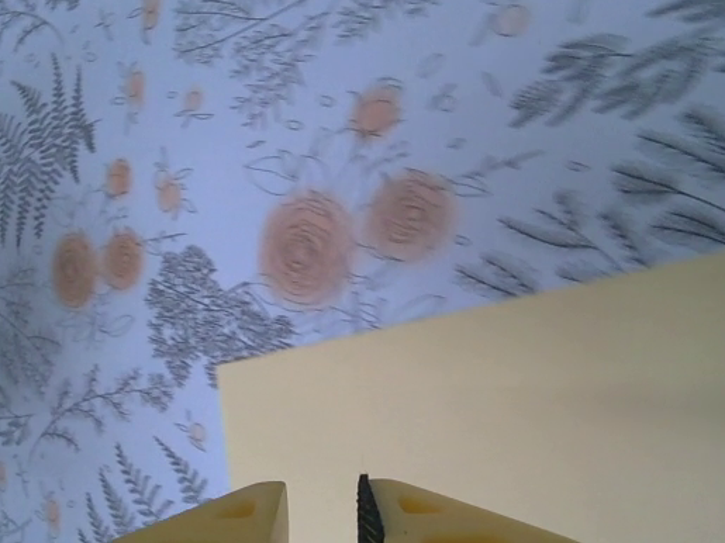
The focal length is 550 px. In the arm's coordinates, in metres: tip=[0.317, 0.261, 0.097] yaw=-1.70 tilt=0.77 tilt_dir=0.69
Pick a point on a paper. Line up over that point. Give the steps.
Paper: pixel (527, 408)
Spot straight below the gripper: (490, 425)
Offset right in the image ≈ 0.010 m
Offset up in the image ≈ 0.005 m
Image right, in the arm's axes = (cos(yaw), sin(yaw)) = (cos(-1.70), sin(-1.70)) = (-0.129, -0.992)
Image up, in the arm's axes = (-sin(yaw), cos(yaw)) = (0.992, -0.129)
Move = offset right · image right + offset up · image up = 0.010 · (-0.129, -0.992) + 0.005 · (0.992, -0.129) = (0.004, -0.011) m
Target = tip + move = (0.317, 0.261) + (0.004, -0.011) = (0.321, 0.250) m
Length of the move = √(0.004² + (-0.011)²) = 0.012 m
Lined up before moving (within 0.02 m)? 0.012 < 0.02, so yes
